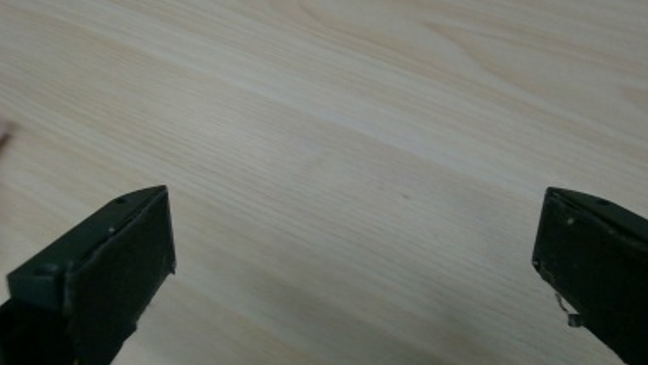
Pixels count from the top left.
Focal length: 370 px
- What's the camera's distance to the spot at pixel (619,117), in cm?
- It's roughly 15.5 cm from the lens.
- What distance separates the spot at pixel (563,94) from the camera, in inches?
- Roughly 6.3 in.
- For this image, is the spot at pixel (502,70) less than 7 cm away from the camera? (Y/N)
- N
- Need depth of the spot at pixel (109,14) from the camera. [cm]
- The camera is 18.9 cm from the spot at pixel (109,14).
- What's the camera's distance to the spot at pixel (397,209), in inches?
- 5.5 in, roughly.
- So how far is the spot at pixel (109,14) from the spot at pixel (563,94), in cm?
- I get 22.5 cm.
